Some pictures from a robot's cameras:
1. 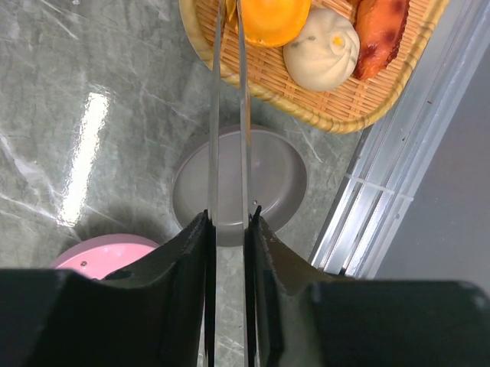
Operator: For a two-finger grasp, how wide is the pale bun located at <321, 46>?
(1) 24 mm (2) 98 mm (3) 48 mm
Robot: (3) 48 mm
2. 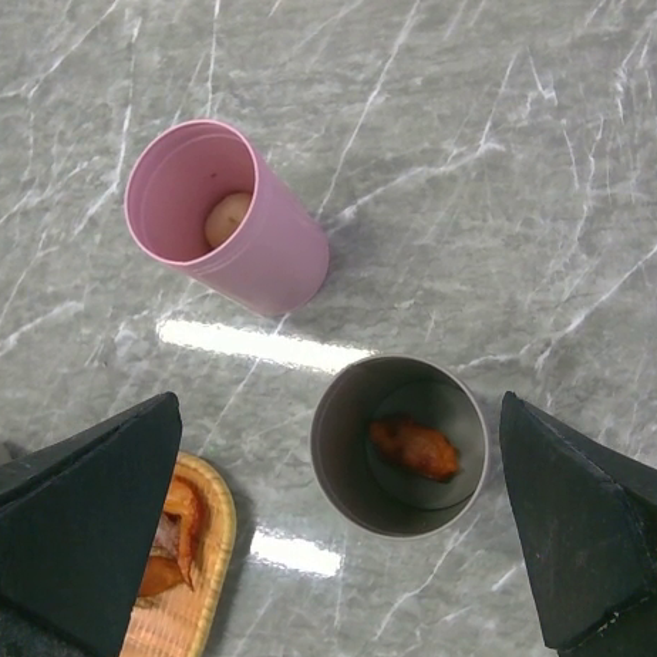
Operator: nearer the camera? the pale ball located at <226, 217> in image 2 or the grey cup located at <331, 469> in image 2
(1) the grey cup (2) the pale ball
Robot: (1) the grey cup
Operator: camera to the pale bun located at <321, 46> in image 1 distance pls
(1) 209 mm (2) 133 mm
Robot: (1) 209 mm
